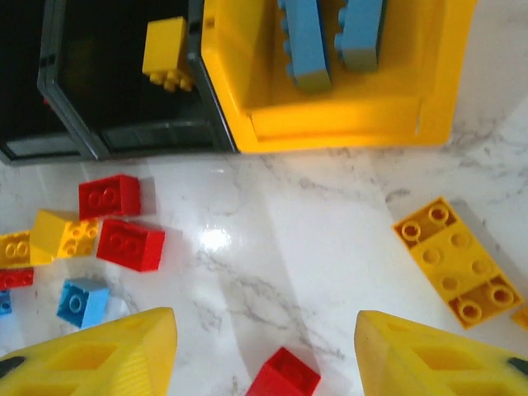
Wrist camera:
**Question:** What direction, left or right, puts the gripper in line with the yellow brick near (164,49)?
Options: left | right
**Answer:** left

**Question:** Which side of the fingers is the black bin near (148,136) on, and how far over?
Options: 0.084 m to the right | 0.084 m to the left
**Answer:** 0.084 m to the left

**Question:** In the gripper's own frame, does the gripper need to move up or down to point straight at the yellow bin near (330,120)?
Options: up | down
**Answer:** up

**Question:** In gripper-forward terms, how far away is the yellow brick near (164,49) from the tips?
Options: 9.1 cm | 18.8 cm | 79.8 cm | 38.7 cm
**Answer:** 18.8 cm

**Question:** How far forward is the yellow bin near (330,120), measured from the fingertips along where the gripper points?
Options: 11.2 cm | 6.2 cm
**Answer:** 11.2 cm

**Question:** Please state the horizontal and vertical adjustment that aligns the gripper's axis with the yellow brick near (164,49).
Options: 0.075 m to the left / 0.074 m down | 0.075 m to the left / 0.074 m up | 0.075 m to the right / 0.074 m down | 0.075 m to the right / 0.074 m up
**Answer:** 0.075 m to the left / 0.074 m up

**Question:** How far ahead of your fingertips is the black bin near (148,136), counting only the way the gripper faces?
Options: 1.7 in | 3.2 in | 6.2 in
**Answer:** 6.2 in

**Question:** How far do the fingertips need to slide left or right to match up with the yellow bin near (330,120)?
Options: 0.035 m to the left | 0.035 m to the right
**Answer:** 0.035 m to the right

